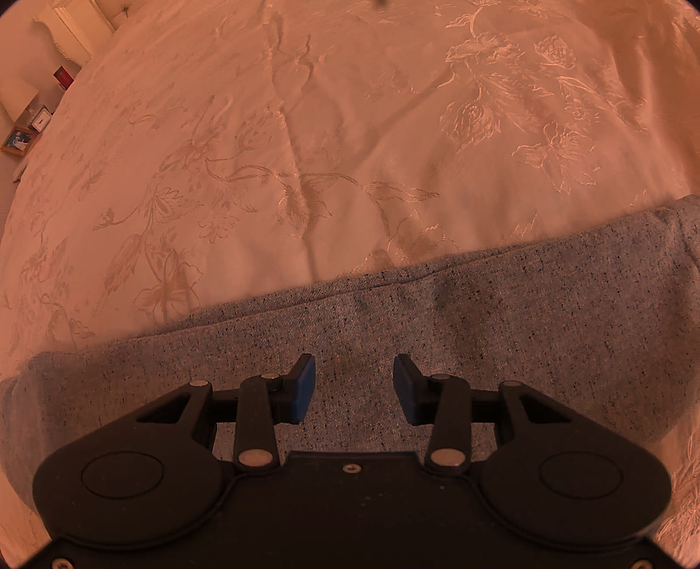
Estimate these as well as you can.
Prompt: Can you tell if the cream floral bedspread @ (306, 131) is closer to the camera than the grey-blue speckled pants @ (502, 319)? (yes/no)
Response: no

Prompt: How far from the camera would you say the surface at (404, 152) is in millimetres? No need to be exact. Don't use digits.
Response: two hundred thirty-three millimetres

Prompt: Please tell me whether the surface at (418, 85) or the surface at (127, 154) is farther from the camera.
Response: the surface at (127, 154)

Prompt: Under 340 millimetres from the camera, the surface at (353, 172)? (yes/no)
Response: yes

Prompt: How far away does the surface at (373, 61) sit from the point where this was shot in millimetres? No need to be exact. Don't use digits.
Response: two hundred eighty-four millimetres

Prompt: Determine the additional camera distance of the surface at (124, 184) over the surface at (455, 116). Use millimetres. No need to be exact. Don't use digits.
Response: seventy-one millimetres

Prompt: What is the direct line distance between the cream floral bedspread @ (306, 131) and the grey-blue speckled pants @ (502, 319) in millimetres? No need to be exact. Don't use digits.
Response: two hundred nineteen millimetres

